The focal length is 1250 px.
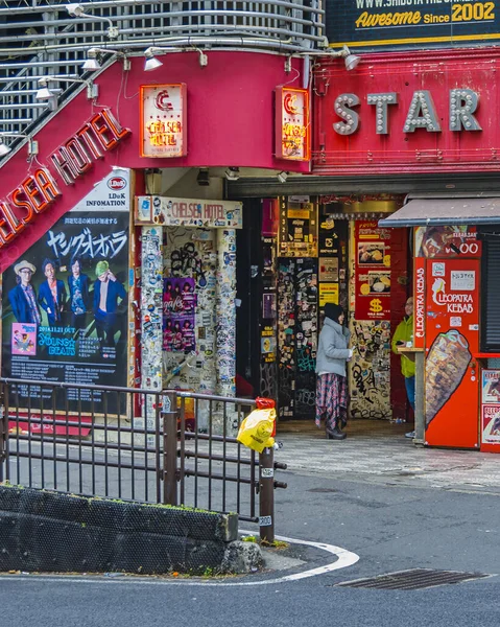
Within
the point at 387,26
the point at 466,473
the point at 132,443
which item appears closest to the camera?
the point at 132,443

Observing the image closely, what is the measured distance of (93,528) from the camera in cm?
950

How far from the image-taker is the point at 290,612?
24.7ft

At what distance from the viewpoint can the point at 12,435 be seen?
10164 millimetres

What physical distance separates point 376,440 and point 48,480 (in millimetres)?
6376

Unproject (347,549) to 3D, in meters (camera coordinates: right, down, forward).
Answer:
(0.76, 1.83, 9.74)

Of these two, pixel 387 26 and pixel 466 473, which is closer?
pixel 466 473

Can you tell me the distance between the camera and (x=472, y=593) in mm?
7988

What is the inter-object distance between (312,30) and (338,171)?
1747 mm

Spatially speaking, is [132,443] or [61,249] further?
[61,249]

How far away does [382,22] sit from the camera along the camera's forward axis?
51.3 ft

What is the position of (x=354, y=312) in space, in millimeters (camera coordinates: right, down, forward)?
(1489, -7, 17859)

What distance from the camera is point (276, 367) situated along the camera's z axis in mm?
17234

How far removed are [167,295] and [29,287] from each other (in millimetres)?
1744

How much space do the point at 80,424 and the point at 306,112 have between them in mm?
6524

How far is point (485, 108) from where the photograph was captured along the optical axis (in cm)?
1459

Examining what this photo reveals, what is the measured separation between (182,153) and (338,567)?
22.3 feet

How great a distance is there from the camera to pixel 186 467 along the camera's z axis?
9.48 meters

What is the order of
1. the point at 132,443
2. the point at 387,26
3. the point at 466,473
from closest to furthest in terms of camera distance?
the point at 132,443 → the point at 466,473 → the point at 387,26

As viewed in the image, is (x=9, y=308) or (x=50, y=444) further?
(x=9, y=308)

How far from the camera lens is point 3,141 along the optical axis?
15.8 metres

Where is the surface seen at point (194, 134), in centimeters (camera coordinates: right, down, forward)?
(-65, -211, 1473)

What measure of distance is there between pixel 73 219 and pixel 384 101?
13.4 feet
